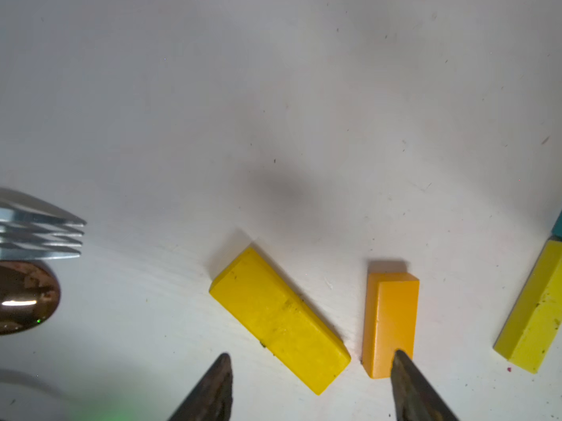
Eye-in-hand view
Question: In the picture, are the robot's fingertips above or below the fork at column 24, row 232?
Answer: below

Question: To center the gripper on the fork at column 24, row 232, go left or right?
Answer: left

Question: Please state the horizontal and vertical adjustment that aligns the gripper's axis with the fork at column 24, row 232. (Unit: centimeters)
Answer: 14.0 centimeters left / 2.1 centimeters up

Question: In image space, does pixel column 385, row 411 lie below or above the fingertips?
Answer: below

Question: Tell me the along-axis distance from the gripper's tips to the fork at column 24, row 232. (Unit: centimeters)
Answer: 5.0 centimeters

